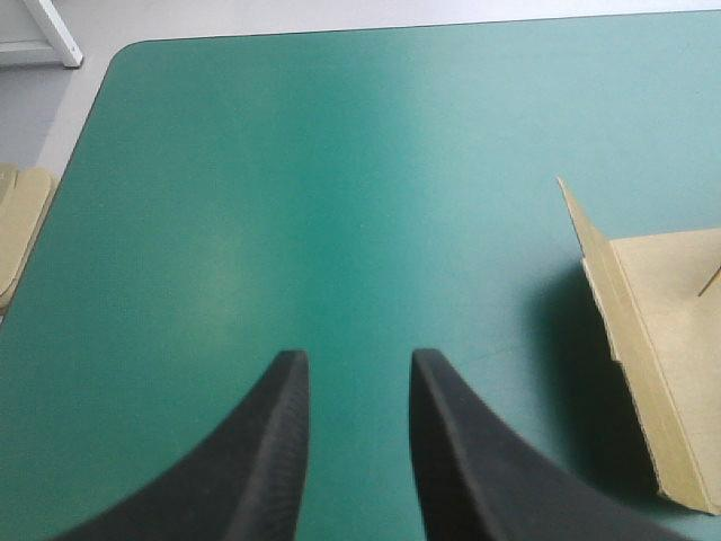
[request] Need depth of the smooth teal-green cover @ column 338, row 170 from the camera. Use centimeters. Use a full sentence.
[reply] The depth of the smooth teal-green cover @ column 338, row 170 is 46.1 centimetres.
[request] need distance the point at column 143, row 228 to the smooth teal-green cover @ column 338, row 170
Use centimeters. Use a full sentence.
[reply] The segment joining the point at column 143, row 228 and the smooth teal-green cover @ column 338, row 170 has a length of 16.3 centimetres.
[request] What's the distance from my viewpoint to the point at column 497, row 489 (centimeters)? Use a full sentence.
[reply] Judging by eye, the point at column 497, row 489 is 6.8 centimetres from the camera.
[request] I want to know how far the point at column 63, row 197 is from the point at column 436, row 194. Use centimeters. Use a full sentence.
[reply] distance from the point at column 63, row 197 to the point at column 436, row 194 is roughly 31.2 centimetres
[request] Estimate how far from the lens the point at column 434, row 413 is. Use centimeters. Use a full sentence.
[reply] The point at column 434, row 413 is at a depth of 9.1 centimetres.
